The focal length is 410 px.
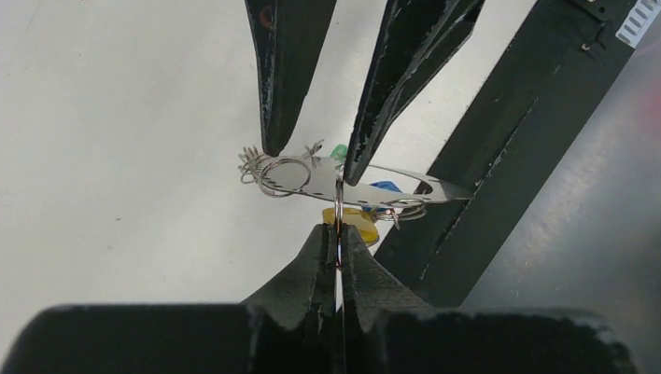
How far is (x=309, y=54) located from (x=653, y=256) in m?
0.55

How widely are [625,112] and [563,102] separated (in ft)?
0.26

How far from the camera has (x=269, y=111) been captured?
141 mm

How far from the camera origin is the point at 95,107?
442 millimetres

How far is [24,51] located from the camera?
0.43m

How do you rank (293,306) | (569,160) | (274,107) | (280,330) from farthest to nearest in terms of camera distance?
(569,160) → (274,107) → (293,306) → (280,330)

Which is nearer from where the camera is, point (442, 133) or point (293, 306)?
point (293, 306)

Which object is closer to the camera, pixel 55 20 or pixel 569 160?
pixel 55 20

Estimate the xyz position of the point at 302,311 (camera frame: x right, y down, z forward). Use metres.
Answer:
(-0.005, 0.022, 0.071)

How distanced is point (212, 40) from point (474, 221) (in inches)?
14.09

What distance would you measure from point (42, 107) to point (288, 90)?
42.1cm

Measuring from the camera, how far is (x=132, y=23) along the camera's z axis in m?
0.43

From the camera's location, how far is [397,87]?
12.4 centimetres

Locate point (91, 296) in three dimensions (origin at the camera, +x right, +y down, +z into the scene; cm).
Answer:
(-27.9, 12.7, 47.9)

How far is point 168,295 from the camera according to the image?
48.1 centimetres

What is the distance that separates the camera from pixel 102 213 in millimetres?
462

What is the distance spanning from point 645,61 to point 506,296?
0.32 metres

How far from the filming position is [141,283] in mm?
478

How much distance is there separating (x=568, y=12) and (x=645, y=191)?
0.773 feet

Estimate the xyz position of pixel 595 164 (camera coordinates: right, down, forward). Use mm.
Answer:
(315, -27, 467)

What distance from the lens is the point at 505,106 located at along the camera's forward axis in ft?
1.48

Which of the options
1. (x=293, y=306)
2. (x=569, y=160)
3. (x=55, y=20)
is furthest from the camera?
(x=569, y=160)

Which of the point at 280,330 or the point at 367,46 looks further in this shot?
the point at 367,46
